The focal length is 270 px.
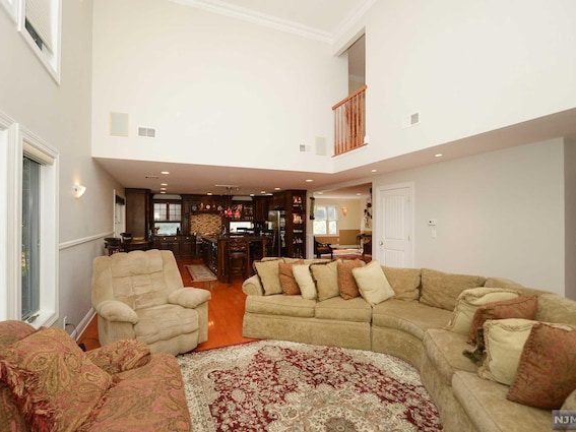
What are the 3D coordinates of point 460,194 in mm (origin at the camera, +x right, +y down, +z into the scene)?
(2738, -344, 4464)

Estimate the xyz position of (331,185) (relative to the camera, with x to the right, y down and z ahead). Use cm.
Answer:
(124, -89, 793)

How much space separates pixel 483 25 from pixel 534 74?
891 mm

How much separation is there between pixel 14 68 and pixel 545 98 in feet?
14.4

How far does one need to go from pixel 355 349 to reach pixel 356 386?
0.69m

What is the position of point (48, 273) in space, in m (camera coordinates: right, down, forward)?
(-2.36, 0.57, 2.53)

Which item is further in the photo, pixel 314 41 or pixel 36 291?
pixel 314 41

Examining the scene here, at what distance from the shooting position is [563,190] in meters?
3.39

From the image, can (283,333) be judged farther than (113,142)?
No

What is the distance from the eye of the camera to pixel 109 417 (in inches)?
48.1

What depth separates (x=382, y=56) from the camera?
4513mm

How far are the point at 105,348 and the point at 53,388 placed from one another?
2.10 ft

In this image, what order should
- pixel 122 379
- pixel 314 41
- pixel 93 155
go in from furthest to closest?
pixel 314 41 > pixel 93 155 > pixel 122 379

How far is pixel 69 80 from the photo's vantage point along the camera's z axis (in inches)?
119

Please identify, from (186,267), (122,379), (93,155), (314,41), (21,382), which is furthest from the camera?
(186,267)

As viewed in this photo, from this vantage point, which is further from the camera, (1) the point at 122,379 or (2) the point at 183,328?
(2) the point at 183,328

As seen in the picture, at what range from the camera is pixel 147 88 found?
14.3 feet

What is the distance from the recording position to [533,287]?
365cm

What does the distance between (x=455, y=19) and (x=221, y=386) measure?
187 inches

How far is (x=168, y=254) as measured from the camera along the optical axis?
3438 mm

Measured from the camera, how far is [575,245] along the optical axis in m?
3.55

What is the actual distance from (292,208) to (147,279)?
615cm

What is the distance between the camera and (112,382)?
1.49 meters
